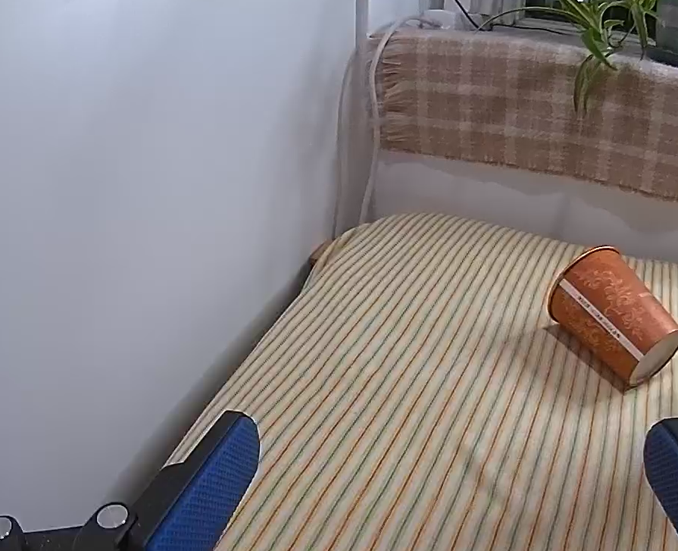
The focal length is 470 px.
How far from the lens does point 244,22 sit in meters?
0.321

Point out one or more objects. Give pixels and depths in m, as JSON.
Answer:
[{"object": "striped bench", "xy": [408, 527], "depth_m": 0.209}]

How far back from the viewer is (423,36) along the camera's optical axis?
0.442 metres

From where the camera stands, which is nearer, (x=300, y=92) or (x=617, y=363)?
(x=617, y=363)

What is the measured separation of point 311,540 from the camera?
0.208 metres

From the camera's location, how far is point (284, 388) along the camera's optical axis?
0.305 meters

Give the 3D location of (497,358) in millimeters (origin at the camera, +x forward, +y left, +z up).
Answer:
(307, -109, -58)

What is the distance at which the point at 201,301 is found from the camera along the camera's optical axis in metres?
0.360

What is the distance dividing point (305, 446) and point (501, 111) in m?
0.364

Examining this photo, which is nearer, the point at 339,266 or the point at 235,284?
the point at 235,284

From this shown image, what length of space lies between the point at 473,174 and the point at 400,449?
336 mm

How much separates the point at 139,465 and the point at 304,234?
27.4cm

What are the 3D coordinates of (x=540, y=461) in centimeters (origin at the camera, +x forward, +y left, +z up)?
(22.9, -10.9, -10.6)

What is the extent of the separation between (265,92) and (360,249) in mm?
177

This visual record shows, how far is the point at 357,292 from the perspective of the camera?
391 mm

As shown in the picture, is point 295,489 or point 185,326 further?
point 185,326

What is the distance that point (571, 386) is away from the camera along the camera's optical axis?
27.6 cm

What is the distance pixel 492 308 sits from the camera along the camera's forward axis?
14.02 inches
